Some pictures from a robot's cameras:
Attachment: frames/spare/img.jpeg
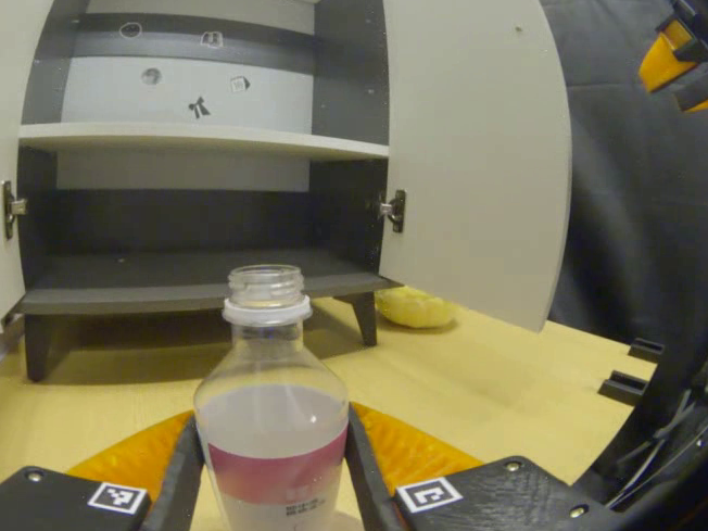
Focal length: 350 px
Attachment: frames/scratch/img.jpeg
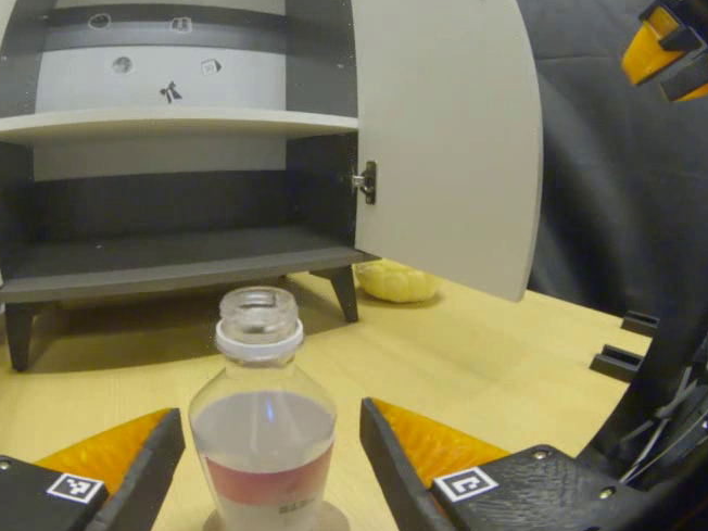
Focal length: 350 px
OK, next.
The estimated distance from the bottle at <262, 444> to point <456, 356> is 16.0 inches.
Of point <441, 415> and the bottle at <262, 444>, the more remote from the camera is point <441, 415>.
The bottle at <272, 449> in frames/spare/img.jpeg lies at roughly 4.2 inches from the camera.
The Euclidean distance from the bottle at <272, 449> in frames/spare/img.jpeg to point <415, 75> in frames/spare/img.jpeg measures 19.9 inches.
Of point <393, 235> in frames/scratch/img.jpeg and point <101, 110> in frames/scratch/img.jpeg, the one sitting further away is point <393, 235> in frames/scratch/img.jpeg.
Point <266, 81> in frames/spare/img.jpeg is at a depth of 23.9 inches.
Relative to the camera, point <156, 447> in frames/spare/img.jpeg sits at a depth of 3.9 inches.
